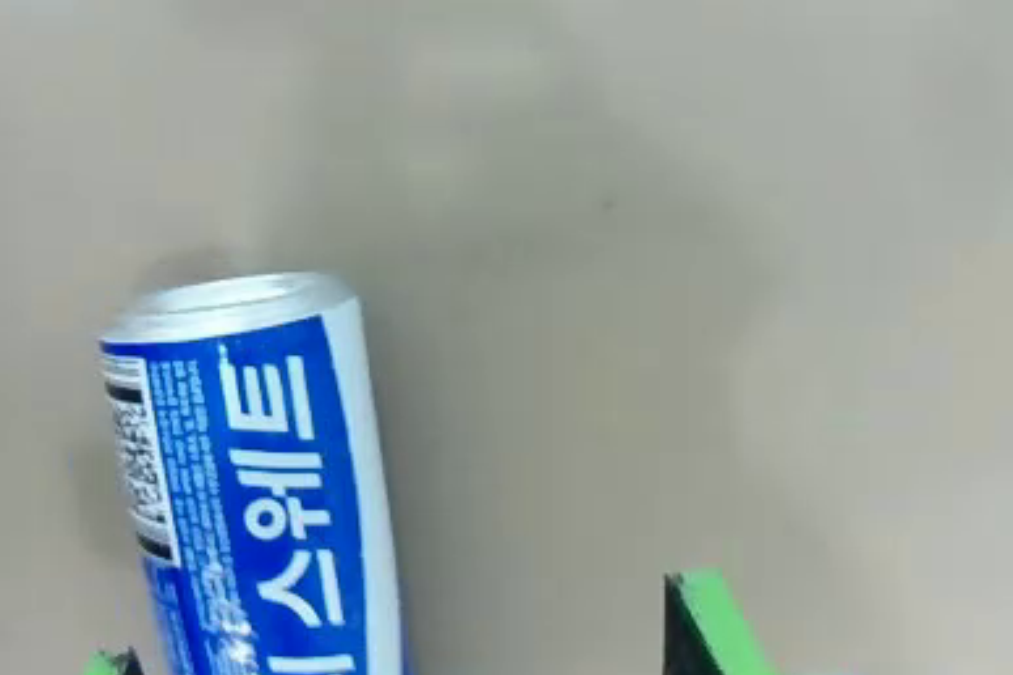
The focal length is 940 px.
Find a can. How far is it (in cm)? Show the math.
Position in the image: (260, 576)
Opposite edges: (157, 609), (395, 570)
Size in pixels = sqrt((395 - 157)^2 + (609 - 570)^2) = 241 px
Actual size: about 4.8 cm
Distance from the camera = focal length * actual size / size in pixels = 940 * 4.8 / 241 = 18.7 cm
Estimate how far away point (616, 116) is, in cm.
19.3
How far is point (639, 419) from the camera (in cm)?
20.9
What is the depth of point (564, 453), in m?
0.213
